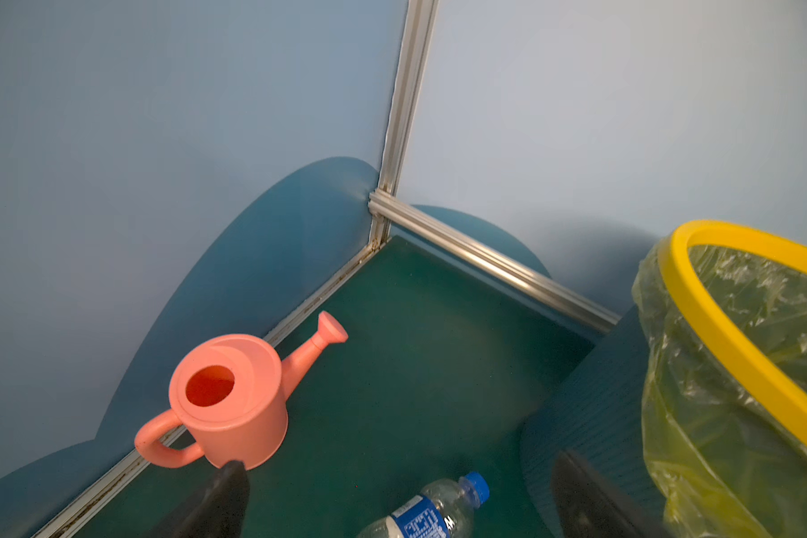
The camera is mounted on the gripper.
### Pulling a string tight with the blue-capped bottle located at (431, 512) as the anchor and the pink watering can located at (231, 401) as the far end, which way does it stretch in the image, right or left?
left

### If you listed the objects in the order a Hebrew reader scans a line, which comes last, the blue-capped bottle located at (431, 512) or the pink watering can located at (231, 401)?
the pink watering can

